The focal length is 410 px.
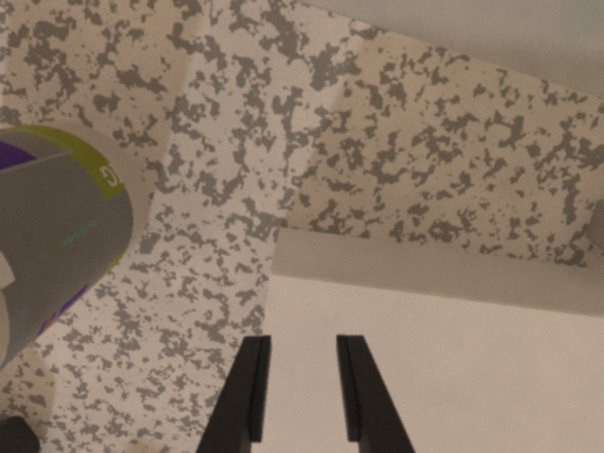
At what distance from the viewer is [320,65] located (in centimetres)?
14.5

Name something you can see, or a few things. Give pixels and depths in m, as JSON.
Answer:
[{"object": "box", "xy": [434, 346], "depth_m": 0.134}]

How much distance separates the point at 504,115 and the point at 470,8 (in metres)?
0.038

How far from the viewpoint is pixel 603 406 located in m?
0.140

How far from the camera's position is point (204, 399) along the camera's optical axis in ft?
0.647

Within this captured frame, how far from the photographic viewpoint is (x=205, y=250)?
6.71 inches

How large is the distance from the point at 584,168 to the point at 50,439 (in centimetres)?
27.4

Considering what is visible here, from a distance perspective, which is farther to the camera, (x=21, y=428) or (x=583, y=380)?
(x=21, y=428)

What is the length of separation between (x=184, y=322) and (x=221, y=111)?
3.69 inches

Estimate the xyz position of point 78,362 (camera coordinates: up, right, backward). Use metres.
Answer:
(-0.064, -0.105, -0.192)

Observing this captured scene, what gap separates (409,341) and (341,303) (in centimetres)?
2.6

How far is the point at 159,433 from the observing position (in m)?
0.206

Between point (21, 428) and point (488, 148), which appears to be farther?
point (21, 428)

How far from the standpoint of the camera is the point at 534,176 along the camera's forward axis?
0.156 metres

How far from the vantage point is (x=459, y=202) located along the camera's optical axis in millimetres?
160

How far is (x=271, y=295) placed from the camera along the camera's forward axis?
13.0cm

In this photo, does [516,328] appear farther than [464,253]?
No

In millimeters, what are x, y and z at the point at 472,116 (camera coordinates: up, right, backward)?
(40, 62, -149)
